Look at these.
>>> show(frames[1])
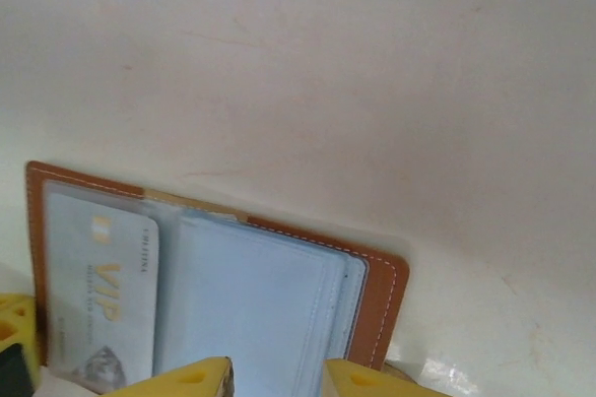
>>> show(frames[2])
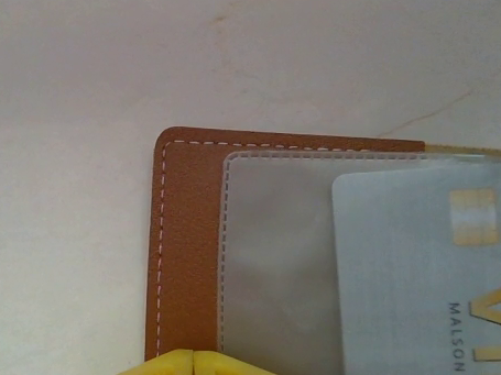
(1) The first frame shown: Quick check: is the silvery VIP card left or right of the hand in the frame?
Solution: left
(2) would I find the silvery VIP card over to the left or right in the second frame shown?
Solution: right
